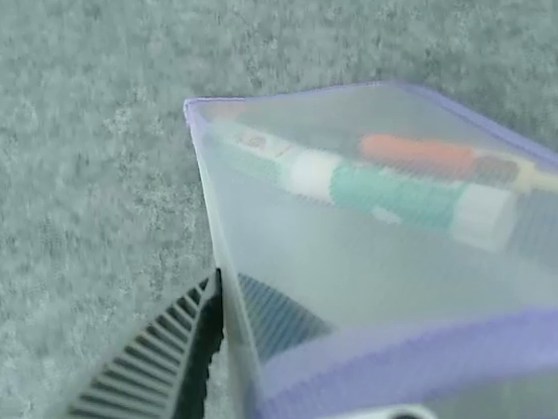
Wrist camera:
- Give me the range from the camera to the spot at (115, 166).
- ~26.2 cm.
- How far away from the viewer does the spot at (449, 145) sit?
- ~23.7 cm.
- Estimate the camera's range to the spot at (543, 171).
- ~23.8 cm.
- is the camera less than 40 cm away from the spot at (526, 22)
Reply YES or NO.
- YES.
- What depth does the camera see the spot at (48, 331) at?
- ~24.8 cm.
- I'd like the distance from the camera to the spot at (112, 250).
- ~25.4 cm.
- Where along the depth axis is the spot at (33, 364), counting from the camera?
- ~24.5 cm.
